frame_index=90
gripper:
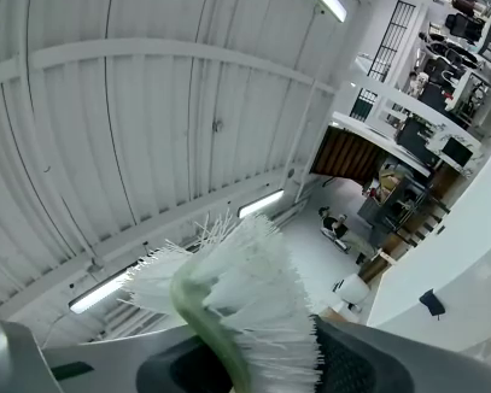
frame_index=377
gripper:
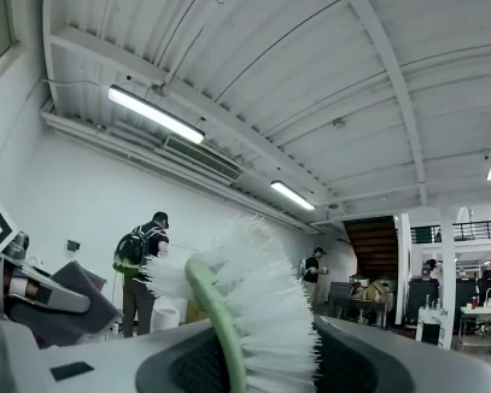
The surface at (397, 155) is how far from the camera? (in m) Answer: Maybe 1.89 metres.
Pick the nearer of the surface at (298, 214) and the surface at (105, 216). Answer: The surface at (105, 216) is the nearer one.
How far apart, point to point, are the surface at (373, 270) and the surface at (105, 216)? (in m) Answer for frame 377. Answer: Estimated: 5.74 metres.
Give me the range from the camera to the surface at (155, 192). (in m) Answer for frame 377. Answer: Close to 2.88 metres.
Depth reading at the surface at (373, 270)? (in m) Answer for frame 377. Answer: 3.73 metres.
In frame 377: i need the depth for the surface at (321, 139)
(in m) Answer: The camera is 2.13 metres from the surface at (321, 139).
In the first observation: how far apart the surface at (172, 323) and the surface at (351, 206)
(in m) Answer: Around 5.15 metres.
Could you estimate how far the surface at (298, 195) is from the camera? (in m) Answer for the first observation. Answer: Looks like 4.11 metres.
